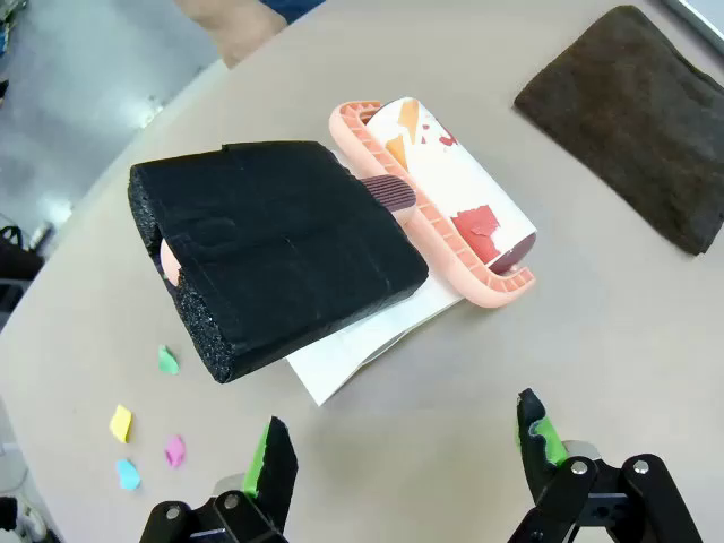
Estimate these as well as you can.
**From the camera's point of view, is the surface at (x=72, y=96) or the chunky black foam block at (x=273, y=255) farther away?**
The surface at (x=72, y=96).

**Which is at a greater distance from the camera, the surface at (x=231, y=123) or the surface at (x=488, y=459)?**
The surface at (x=231, y=123).

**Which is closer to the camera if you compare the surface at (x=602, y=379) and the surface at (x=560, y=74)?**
The surface at (x=602, y=379).

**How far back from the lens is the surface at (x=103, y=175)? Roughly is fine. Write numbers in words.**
Forty-four inches.

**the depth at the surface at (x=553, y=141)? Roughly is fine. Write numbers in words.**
Ten inches.

